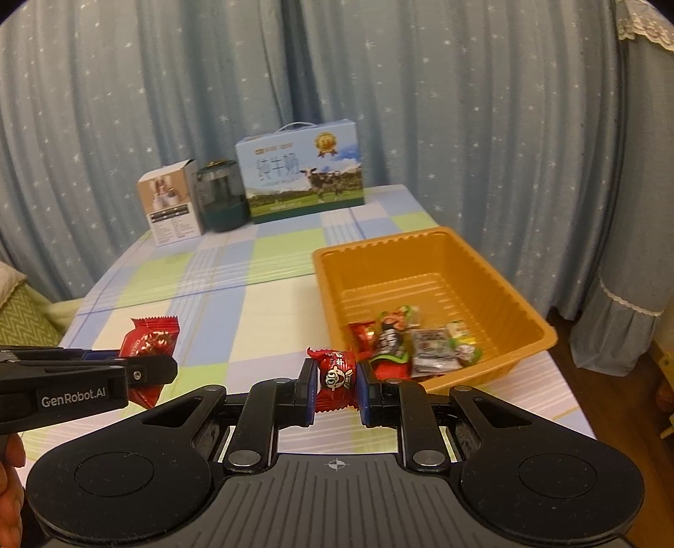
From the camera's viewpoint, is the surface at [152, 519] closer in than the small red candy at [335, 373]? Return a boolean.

True

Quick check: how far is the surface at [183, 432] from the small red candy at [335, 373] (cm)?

Approx. 8.2 cm

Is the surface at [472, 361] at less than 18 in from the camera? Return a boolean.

True

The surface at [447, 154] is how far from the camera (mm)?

Approx. 865 mm

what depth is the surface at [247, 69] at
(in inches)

Approx. 25.3 in

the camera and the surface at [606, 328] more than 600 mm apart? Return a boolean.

True

